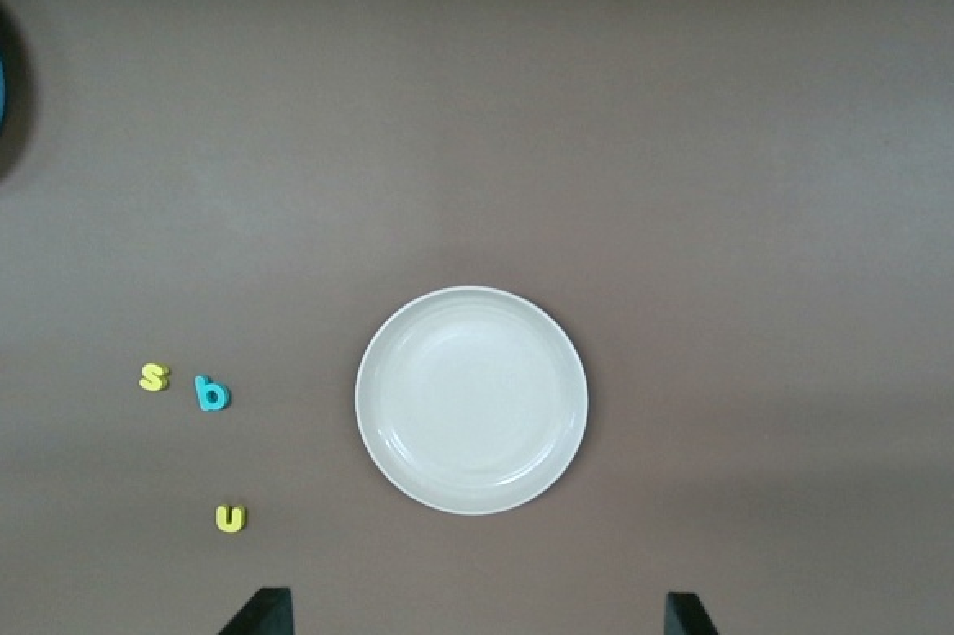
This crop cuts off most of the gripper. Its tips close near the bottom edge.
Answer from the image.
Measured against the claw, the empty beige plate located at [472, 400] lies left.
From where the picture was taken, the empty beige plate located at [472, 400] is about 0.559 metres away.
